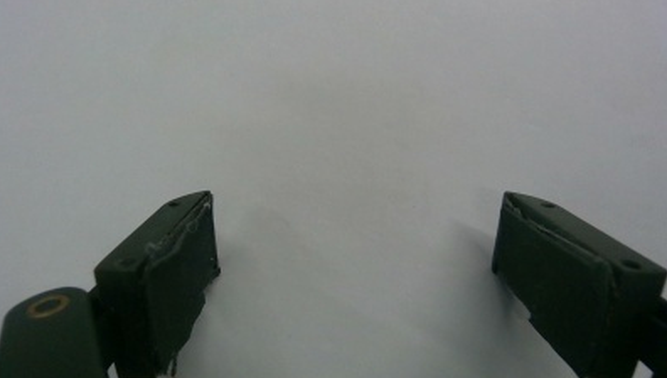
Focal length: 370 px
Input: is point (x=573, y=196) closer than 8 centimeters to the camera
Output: No
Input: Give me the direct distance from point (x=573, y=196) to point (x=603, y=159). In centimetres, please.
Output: Roughly 2.1 centimeters
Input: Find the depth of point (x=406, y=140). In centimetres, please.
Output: Roughly 12.7 centimeters
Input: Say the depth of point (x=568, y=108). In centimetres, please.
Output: Roughly 13.7 centimeters
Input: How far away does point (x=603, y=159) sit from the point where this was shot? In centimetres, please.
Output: Roughly 12.6 centimeters
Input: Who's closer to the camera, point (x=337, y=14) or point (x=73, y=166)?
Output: Point (x=73, y=166)
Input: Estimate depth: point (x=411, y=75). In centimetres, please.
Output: Roughly 14.3 centimeters
